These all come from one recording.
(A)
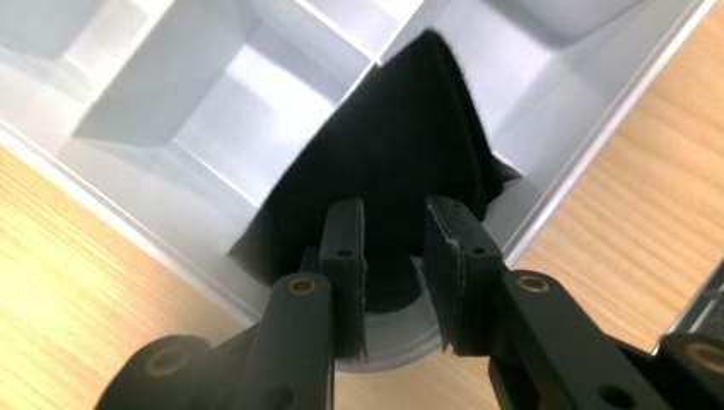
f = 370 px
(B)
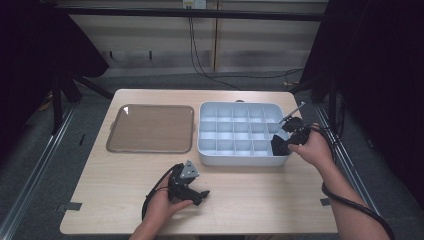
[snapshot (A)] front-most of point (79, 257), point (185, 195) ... point (185, 195)
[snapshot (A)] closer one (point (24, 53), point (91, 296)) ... point (24, 53)
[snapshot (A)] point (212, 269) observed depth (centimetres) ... 10.3
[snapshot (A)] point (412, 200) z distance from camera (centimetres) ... 11.9
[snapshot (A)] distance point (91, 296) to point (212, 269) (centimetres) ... 11.3
